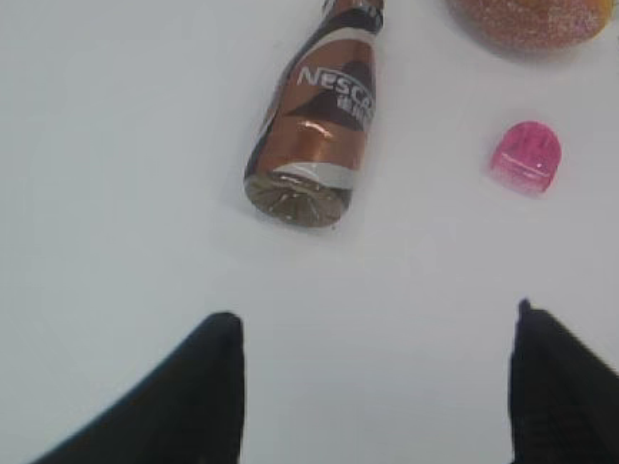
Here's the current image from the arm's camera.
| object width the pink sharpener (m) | 0.036 |
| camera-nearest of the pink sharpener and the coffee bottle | coffee bottle |
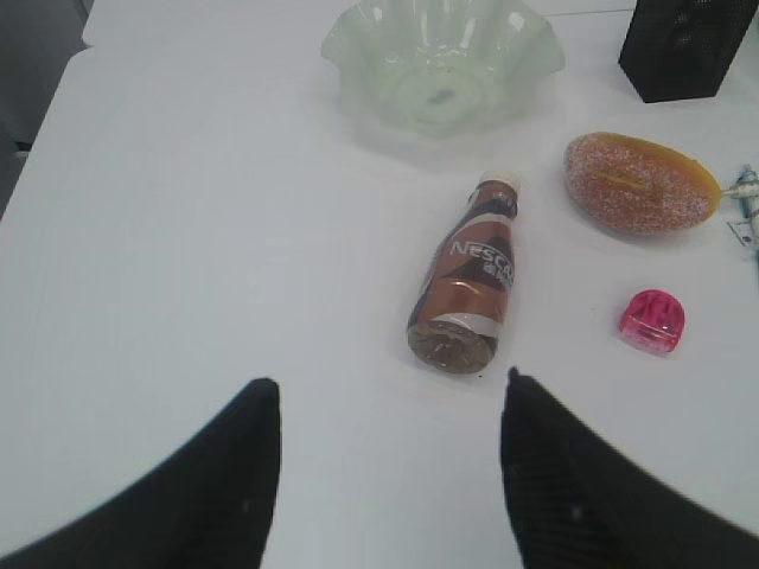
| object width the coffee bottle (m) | 0.053 |
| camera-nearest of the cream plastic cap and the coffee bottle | coffee bottle |
